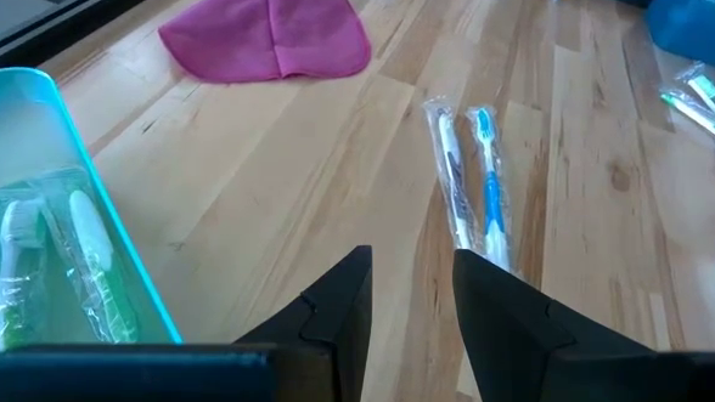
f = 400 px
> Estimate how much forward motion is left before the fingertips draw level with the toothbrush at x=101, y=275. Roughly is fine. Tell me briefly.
Looks like 8cm.
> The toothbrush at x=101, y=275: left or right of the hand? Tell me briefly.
Left, judging by the image.
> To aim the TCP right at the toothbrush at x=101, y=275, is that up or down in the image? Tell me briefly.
It's down.
